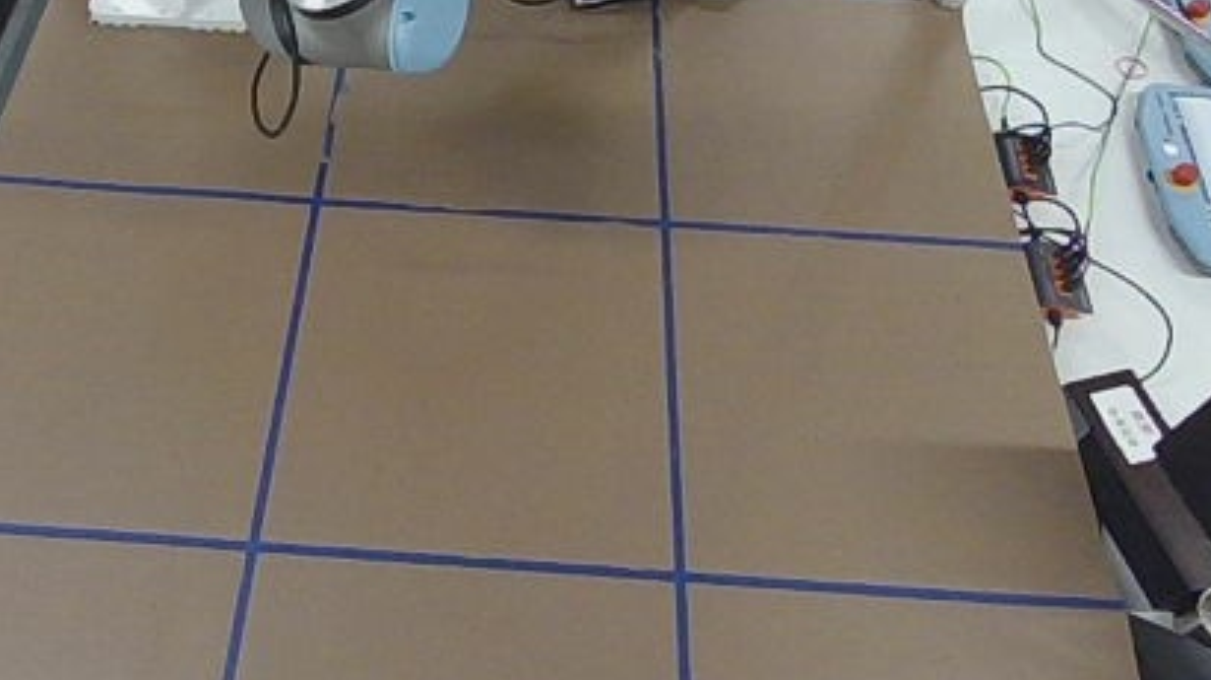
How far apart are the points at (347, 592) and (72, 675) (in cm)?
24.7
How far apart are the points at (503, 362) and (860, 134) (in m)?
0.535
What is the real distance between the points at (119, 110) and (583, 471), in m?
0.716
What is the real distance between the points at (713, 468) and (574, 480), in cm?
13.8
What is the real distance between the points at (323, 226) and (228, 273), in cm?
11.8
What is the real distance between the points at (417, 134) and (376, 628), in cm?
58.0
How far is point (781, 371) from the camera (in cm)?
113.2
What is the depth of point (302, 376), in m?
1.123
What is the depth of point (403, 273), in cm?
119.7
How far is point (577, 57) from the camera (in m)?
1.389
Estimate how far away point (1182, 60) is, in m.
1.514
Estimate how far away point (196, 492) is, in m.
1.054
